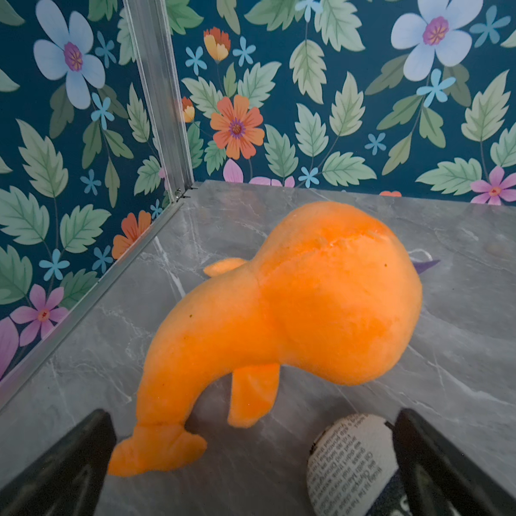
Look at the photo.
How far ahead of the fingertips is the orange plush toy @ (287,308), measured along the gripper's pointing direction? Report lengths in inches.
3.1
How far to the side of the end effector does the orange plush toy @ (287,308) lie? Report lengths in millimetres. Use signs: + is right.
+17
